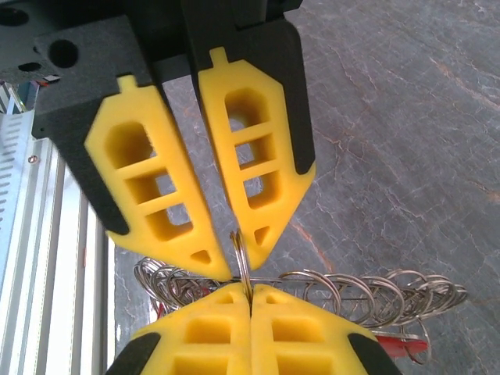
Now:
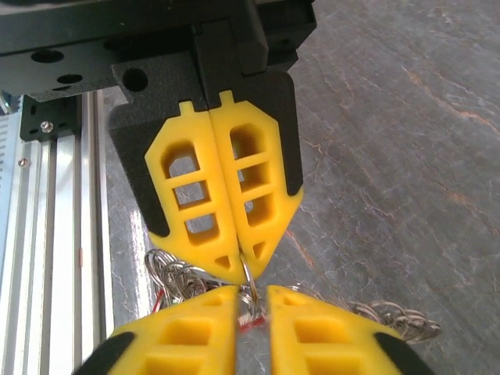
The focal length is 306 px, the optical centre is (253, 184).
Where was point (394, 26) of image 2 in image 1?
[421, 18]
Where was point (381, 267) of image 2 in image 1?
[411, 275]
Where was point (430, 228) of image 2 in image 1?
[468, 232]
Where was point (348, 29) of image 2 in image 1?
[370, 22]
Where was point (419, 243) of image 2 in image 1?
[455, 248]
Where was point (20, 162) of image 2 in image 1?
[30, 159]
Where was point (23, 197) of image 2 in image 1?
[31, 194]
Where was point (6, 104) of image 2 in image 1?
[21, 102]
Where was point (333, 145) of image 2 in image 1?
[354, 141]
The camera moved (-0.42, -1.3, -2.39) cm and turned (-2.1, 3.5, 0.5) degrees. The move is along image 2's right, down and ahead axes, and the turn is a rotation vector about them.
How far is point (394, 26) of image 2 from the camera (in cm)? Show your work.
Same point in image 1: (421, 18)
Lens distortion: small
Corrected for the turn = (421, 18) rotated by (2.1, -3.5, -0.5) degrees = (399, 7)
Disparity in y = 7 − 26 = -19 px
Pixels from centre = 7 − 184 = -177 px
Depth = (focal length × move down − pixels from centre × move ahead) ÷ disparity = (306 × (-1.3) − (-177) × (-2.39)) ÷ (-19) = (-397.8 − 423.03) ÷ (-19) = -820.83 ÷ (-19) = 43.2 cm
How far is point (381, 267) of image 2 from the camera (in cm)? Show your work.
Same point in image 1: (411, 275)
Lens distortion: small
Corrected for the turn = (411, 275) rotated by (2.1, -3.5, -0.5) degrees = (387, 259)
Disparity in y = 259 − 267 = -8 px, too small to triangulate
Estimated depth ≈ 28.7 cm
